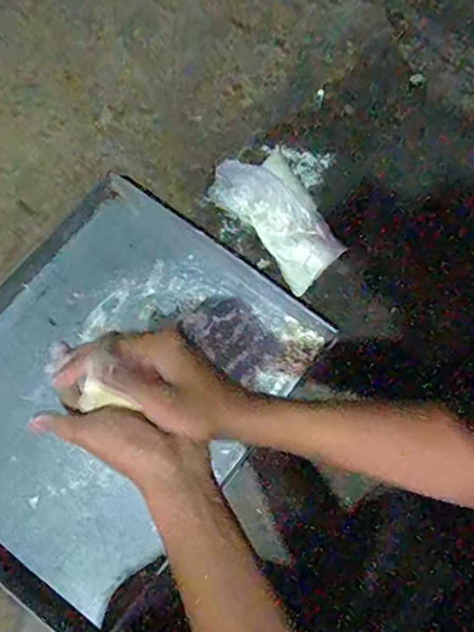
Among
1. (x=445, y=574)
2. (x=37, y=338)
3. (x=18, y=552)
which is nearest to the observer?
(x=445, y=574)

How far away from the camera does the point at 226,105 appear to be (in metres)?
0.916

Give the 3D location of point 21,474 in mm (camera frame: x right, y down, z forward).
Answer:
(-288, 211, 680)

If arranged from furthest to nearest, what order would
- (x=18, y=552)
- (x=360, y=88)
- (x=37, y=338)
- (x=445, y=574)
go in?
(x=360, y=88), (x=37, y=338), (x=18, y=552), (x=445, y=574)

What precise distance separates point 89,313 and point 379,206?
446mm

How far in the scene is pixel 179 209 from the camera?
0.829 m

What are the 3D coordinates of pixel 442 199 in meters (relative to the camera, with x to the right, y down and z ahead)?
(0.242, -0.134, 0.655)

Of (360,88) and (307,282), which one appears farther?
(360,88)

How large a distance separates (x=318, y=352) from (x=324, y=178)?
294mm

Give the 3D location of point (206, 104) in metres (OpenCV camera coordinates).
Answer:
(-0.051, -0.342, 0.915)

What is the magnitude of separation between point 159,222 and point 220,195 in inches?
3.88

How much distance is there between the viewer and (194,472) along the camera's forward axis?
14.99 inches

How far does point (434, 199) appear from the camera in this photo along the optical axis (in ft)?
2.186

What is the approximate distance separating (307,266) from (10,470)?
49.2 centimetres

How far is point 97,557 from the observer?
2.124ft

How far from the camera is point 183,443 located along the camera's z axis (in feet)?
1.270

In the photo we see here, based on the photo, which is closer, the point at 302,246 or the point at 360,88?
the point at 302,246

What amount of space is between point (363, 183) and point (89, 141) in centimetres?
44.1

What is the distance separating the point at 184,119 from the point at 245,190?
0.217 meters

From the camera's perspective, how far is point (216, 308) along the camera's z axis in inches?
30.56

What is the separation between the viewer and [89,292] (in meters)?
0.784

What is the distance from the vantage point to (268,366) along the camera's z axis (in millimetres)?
749

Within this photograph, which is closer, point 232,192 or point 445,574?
point 445,574
